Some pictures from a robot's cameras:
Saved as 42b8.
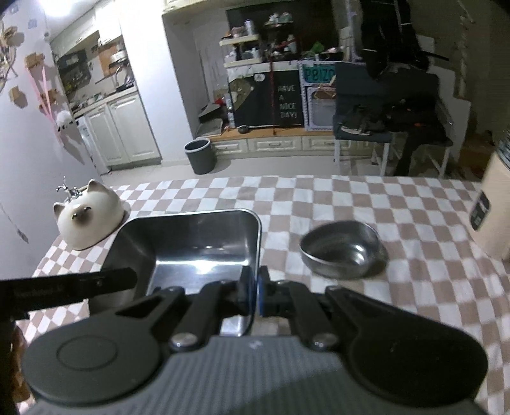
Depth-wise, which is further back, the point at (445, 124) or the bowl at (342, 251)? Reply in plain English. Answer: Of the point at (445, 124) and the bowl at (342, 251), the more remote from the camera is the point at (445, 124).
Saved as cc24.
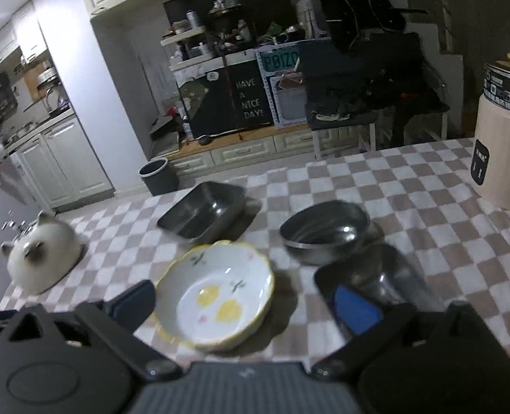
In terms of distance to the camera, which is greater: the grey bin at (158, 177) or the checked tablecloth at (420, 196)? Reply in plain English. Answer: Of the grey bin at (158, 177) and the checked tablecloth at (420, 196), the one with the larger depth is the grey bin.
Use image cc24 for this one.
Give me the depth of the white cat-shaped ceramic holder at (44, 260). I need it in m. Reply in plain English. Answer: The white cat-shaped ceramic holder at (44, 260) sits 0.42 m from the camera.
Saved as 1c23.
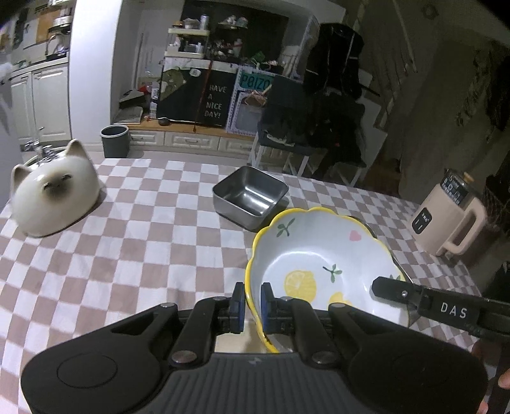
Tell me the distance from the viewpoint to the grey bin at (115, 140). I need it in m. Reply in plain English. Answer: From where the picture was taken, the grey bin at (115, 140) is about 1.50 m away.
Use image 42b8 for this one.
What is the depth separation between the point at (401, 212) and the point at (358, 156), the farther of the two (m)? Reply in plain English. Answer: Seen from the camera, the point at (358, 156) lies further off than the point at (401, 212) by about 1.46 m.
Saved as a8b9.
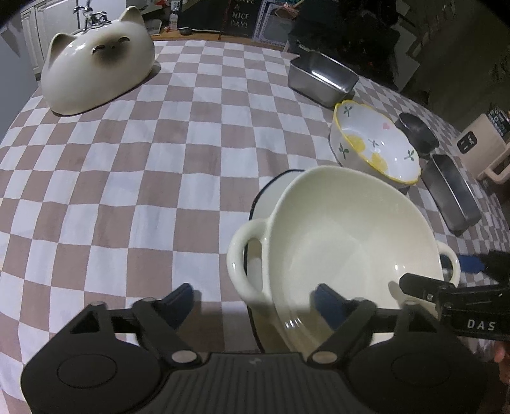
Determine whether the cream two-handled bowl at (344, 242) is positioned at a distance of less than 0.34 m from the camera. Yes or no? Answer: yes
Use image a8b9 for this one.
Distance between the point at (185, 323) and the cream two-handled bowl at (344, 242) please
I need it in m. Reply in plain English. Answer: As the crow flies, the point at (185, 323) to the cream two-handled bowl at (344, 242) is 0.15 m.
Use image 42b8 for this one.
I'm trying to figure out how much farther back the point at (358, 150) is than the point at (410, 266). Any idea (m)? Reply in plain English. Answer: Relative to the point at (410, 266), the point at (358, 150) is further back by 1.51 m.
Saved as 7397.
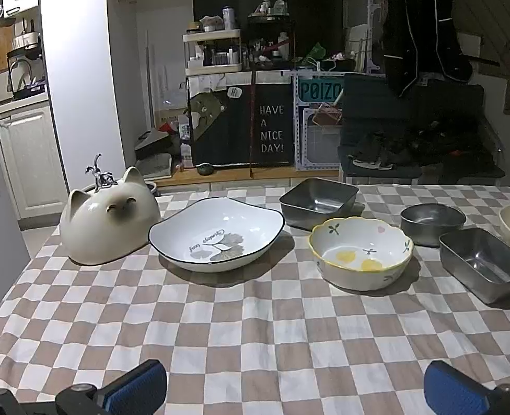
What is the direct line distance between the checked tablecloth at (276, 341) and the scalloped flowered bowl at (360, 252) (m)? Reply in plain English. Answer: A straight line from the checked tablecloth at (276, 341) to the scalloped flowered bowl at (360, 252) would be 0.22 m long.
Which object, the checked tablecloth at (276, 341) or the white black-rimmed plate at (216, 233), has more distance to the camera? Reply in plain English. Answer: Of the checked tablecloth at (276, 341) and the white black-rimmed plate at (216, 233), the one with the larger depth is the white black-rimmed plate.
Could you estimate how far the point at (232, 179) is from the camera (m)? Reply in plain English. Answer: The point at (232, 179) is at a depth of 2.30 m.
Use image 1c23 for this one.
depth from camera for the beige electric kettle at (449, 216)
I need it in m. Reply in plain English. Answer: The beige electric kettle at (449, 216) lies at roughly 0.44 m from the camera.
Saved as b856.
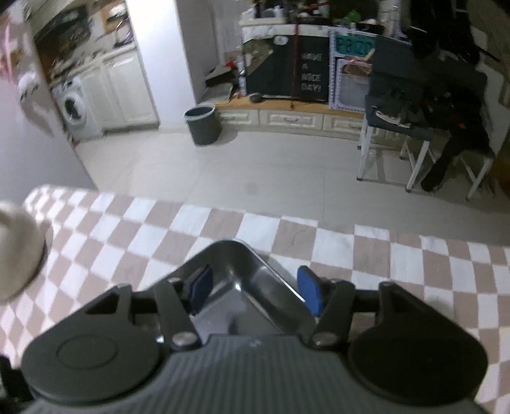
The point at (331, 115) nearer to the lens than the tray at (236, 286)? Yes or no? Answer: no
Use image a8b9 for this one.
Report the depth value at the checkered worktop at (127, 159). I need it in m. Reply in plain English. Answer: The depth of the checkered worktop at (127, 159) is 0.21 m.
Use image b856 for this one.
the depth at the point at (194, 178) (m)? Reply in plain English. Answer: The z-distance from the camera to the point at (194, 178) is 1.47 m.
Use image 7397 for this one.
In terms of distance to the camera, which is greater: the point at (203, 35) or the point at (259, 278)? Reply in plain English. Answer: Of the pair the point at (203, 35) and the point at (259, 278), the one farther out is the point at (203, 35).
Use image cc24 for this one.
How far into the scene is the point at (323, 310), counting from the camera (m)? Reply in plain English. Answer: The photo places the point at (323, 310) at a depth of 0.30 m.
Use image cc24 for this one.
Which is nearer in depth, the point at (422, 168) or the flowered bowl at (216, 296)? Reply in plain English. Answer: Comparing how far the point at (422, 168) and the flowered bowl at (216, 296) are from the camera, the nearer is the flowered bowl at (216, 296).
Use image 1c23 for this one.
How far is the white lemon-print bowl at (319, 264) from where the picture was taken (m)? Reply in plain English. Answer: The estimated depth of the white lemon-print bowl at (319, 264) from the camera is 0.21 m.
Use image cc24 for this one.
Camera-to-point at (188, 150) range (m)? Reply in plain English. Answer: Judging by eye, the point at (188, 150) is 2.09 m from the camera.
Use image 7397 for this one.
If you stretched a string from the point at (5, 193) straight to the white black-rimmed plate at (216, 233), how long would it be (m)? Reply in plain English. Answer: The straight-line distance between the point at (5, 193) and the white black-rimmed plate at (216, 233) is 0.97 m.
